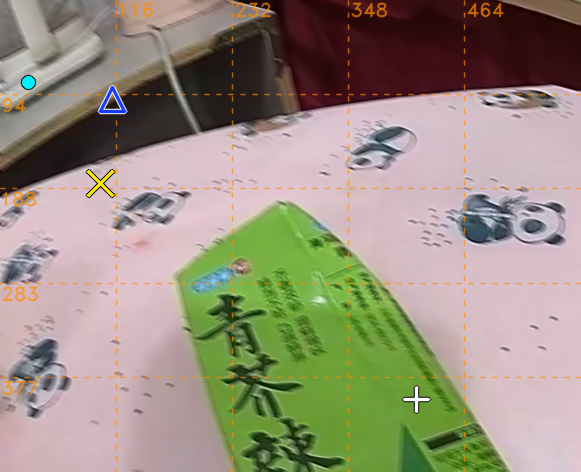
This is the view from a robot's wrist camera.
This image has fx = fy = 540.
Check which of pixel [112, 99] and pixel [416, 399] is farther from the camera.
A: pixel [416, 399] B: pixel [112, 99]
B
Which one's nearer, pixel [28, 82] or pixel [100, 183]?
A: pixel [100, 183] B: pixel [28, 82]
A
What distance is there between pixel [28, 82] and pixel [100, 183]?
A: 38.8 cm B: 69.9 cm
A
